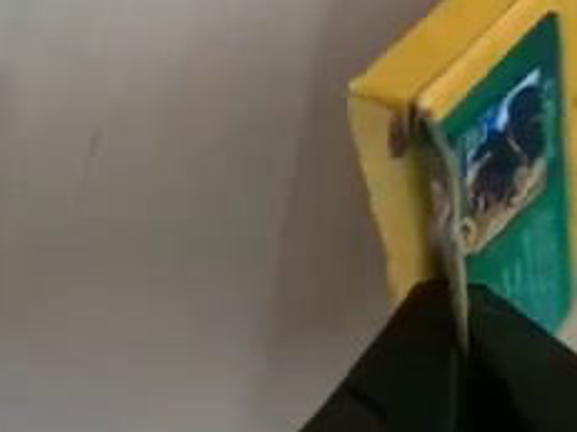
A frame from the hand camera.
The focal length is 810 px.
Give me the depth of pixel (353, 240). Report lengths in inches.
Its depth is about 5.7 inches.
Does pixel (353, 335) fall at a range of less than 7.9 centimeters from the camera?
No.
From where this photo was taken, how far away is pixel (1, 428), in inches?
4.8 inches from the camera.
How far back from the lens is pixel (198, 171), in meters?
The camera is 0.128 meters from pixel (198, 171).
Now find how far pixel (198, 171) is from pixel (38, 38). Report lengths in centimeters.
About 3.0 centimeters.
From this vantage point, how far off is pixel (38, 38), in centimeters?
I'd estimate 11.3 centimeters.
